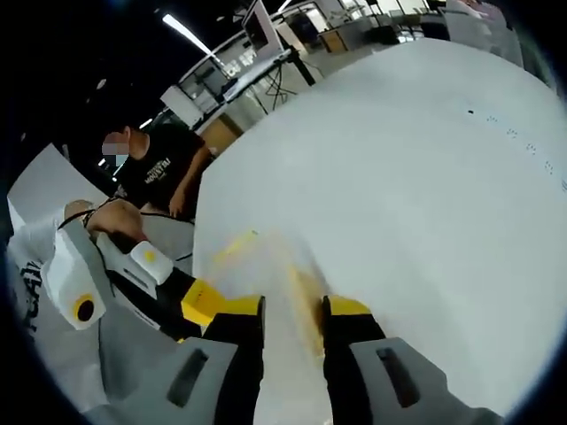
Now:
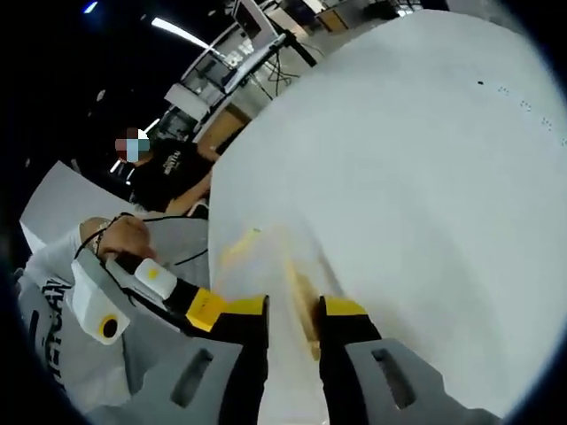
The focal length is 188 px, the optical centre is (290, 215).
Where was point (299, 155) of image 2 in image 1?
[293, 167]
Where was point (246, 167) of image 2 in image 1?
[238, 175]
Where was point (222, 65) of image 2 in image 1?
[221, 74]
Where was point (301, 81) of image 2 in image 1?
[299, 98]
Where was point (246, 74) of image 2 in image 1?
[247, 85]
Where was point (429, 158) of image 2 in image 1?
[416, 175]
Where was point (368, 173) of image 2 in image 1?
[359, 188]
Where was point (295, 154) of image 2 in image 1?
[288, 166]
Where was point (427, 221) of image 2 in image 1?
[413, 231]
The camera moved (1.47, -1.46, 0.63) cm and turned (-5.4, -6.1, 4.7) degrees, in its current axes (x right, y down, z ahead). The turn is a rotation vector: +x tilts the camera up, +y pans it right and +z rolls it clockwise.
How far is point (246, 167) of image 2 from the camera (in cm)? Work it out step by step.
In image 1: (238, 175)
Lens distortion: small
Without the rotation = (238, 175) rotated by (5.4, 6.1, -4.7) degrees = (254, 161)
Parallax in x = 254 − 246 = 8 px, too small to triangulate
Depth by eye ≈ 42.7 cm
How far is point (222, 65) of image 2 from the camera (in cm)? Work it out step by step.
In image 1: (221, 74)
Lens distortion: too large to triangulate
Depth by eye ≈ 293.5 cm
